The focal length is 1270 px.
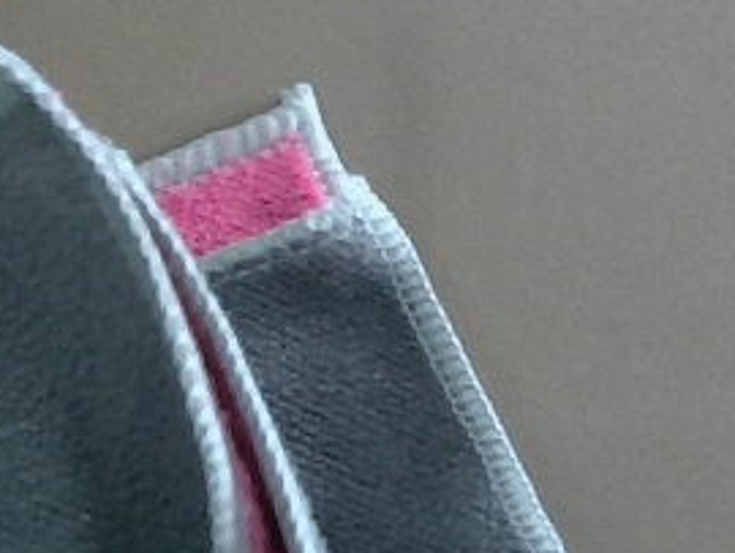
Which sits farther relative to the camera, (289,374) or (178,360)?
(289,374)

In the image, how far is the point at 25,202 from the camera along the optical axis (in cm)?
21.2

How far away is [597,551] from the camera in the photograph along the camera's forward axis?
9.19 inches

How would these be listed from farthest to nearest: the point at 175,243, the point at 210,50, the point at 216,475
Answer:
1. the point at 210,50
2. the point at 175,243
3. the point at 216,475

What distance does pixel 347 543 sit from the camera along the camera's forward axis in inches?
8.54

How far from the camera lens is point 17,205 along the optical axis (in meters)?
0.212

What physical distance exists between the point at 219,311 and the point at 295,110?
0.050 meters

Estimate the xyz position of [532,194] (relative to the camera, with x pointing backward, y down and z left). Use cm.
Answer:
(-23.8, -1.5, -3.1)

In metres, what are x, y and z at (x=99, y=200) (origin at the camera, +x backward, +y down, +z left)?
(-0.208, -0.013, 0.045)

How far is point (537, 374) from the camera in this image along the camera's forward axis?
235 millimetres

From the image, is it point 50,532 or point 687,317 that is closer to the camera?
point 50,532

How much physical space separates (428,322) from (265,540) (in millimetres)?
63

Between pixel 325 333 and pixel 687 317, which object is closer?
pixel 325 333

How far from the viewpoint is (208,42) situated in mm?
229

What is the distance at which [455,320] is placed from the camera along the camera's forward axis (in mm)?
233

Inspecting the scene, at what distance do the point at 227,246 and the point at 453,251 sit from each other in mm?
42

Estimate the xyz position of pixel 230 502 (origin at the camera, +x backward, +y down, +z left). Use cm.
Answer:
(-17.8, 3.1, 1.9)

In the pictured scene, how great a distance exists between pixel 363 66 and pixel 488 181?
0.032 meters

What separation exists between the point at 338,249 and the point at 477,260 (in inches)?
1.09

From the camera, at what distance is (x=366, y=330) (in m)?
0.222

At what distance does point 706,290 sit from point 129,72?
0.377ft

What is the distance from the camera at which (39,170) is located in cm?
21.2

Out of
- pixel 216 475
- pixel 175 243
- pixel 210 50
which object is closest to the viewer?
pixel 216 475
